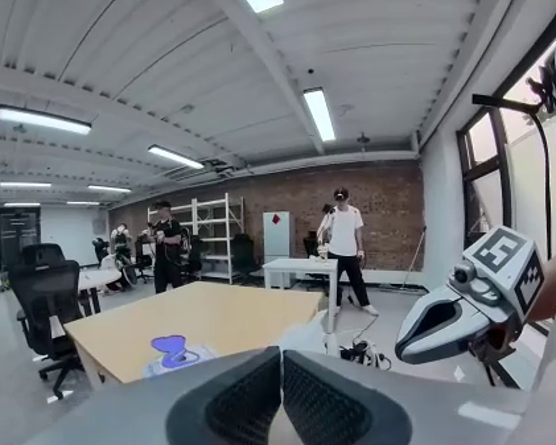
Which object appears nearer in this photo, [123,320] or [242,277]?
[123,320]

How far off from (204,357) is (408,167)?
4.514 metres

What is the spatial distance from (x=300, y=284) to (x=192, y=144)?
11.336ft

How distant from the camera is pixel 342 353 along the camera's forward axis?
1.244m

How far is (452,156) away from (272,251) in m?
3.524

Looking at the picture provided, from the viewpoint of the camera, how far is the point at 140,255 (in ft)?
14.585

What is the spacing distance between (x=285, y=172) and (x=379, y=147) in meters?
2.112

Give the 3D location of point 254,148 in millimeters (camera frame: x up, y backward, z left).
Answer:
(1589, -4186, 501)

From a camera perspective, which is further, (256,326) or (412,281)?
(412,281)

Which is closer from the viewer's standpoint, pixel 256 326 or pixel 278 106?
pixel 256 326

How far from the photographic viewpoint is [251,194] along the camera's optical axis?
4.976 m

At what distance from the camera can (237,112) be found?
2.858 metres

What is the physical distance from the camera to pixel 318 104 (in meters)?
2.129

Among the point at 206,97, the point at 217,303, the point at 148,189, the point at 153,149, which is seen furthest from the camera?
the point at 148,189

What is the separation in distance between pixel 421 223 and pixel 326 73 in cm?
319.6

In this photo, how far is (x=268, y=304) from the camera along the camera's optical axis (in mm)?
1005

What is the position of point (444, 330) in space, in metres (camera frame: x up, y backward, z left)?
(-0.109, -0.154, -0.179)

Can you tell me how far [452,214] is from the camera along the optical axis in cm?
235.7

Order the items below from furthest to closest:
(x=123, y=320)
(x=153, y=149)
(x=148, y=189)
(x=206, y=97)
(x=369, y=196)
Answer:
(x=148, y=189), (x=369, y=196), (x=153, y=149), (x=206, y=97), (x=123, y=320)

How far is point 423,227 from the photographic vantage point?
3456 mm

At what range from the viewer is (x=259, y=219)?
4880 mm

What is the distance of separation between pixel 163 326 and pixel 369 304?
8.815 feet

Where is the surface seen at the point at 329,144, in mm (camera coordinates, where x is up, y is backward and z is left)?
(1631, -3998, -1054)
